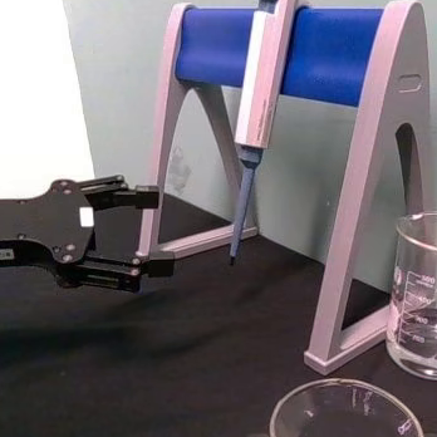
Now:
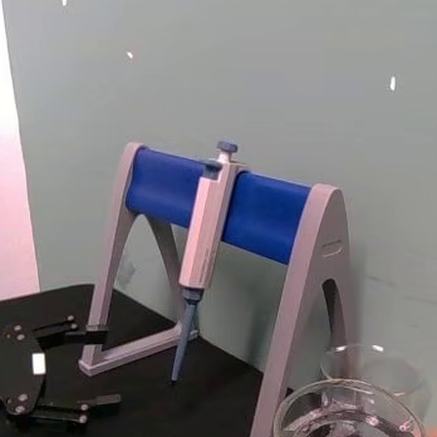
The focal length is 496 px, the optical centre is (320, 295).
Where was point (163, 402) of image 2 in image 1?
[223, 290]
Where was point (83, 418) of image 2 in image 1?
[135, 272]
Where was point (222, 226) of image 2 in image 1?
[281, 74]
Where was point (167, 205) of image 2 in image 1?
[220, 65]
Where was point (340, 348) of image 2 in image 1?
[417, 216]
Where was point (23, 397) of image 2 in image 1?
[71, 247]
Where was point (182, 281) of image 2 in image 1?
[238, 140]
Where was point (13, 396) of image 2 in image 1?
[60, 245]
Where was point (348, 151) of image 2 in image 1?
out of view
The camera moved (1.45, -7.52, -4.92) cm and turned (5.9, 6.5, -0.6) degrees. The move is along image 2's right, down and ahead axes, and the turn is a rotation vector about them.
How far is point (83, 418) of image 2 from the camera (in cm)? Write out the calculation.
In image 1: (135, 272)
Lens distortion: small
Without the rotation = (135, 272) rotated by (-5.9, -6.5, 0.6) degrees = (68, 321)
Shift in y = 321 - 418 = -97 px
Pixels from centre = 321 - 295 = 26 px
Depth = (focal length · move down - pixels from centre · move ahead) / shift = (496 · (-7.52) - 26 · (-4.92)) / (-97) = (-3729.92 - (-127.92)) / (-97) = -3602 / (-97) = 37.1 cm
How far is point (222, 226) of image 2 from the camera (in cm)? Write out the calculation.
In image 1: (281, 74)
Lens distortion: small
Without the rotation = (281, 74) rotated by (-5.9, -6.5, 0.6) degrees = (228, 129)
Shift in y = 129 - 226 = -97 px
Pixels from centre = 129 - 295 = -166 px
Depth = (focal length · move down - pixels from centre · move ahead) / shift = (496 · (-7.52) - (-166) · (-4.92)) / (-97) = (-3729.92 - 816.72) / (-97) = -4546.64 / (-97) = 46.9 cm
